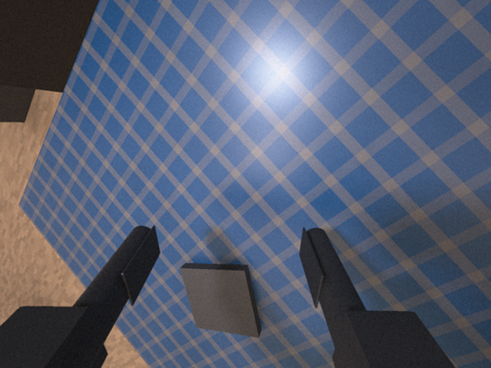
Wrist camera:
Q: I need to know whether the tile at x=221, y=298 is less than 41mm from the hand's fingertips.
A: no
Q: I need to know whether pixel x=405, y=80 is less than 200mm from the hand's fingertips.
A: yes
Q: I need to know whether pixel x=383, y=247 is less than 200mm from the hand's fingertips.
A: yes
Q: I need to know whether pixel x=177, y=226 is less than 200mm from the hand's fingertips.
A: yes
